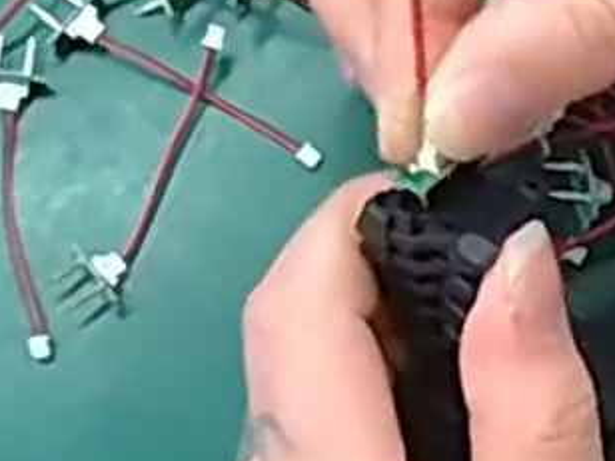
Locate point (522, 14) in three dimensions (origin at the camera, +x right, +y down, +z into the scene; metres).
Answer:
(0.030, -0.030, 0.194)

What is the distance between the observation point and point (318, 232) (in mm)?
215

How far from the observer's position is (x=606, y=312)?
0.29m

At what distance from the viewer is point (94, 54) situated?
0.983 ft

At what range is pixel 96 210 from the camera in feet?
0.96

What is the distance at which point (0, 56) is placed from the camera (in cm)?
29.7

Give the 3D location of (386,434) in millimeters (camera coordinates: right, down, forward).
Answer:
(12, 30, 208)

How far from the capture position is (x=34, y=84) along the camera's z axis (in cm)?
29.7

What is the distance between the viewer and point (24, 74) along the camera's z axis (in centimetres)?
29.5

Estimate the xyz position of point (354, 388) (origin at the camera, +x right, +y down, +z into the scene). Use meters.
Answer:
(0.007, 0.023, 0.208)

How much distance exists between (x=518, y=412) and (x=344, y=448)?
0.03 metres

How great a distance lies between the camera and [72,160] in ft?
0.97

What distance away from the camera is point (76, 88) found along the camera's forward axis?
299 mm

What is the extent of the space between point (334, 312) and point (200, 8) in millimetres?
115
